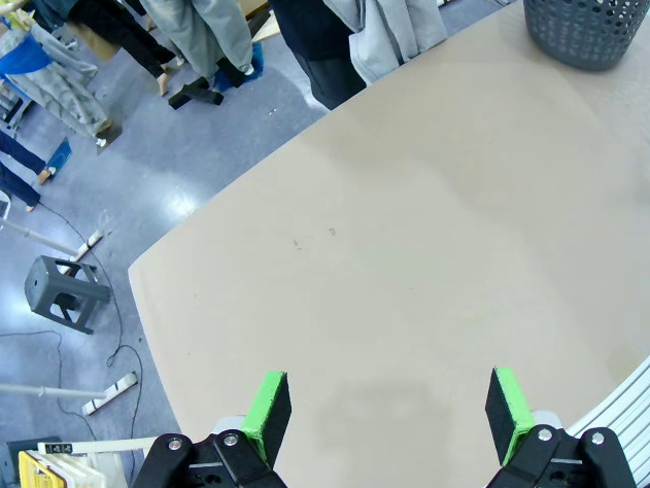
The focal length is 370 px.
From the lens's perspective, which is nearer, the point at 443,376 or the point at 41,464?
the point at 443,376

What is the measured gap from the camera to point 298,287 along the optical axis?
523 mm

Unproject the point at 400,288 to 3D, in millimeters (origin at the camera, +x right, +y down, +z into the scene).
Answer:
(97, 58, 475)

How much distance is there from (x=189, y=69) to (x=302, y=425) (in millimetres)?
2461

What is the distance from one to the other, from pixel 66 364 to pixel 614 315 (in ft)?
8.458

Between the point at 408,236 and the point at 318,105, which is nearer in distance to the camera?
the point at 408,236

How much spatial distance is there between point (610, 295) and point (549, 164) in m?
0.201

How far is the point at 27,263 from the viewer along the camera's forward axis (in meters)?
2.351

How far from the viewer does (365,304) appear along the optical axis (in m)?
0.485

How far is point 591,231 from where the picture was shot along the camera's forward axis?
15.99 inches

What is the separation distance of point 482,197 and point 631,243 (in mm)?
228

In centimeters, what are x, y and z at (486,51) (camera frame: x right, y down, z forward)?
(27.6, -32.9, 53.7)

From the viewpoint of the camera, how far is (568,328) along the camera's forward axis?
0.385 metres

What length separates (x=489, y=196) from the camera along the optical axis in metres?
0.470

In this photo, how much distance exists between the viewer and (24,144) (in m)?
3.137

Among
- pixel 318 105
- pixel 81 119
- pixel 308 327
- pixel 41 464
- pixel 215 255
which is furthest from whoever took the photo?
pixel 81 119

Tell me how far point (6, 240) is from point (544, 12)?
13.353 ft

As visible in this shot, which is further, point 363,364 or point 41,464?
point 41,464

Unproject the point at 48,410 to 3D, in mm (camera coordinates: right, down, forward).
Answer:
(-1849, 1107, 1822)

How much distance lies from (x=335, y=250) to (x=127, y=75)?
116.96 inches

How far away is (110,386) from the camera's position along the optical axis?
1679 mm

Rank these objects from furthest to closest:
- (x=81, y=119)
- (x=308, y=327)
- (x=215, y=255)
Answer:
(x=81, y=119) > (x=215, y=255) > (x=308, y=327)

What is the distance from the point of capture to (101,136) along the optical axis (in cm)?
232.0
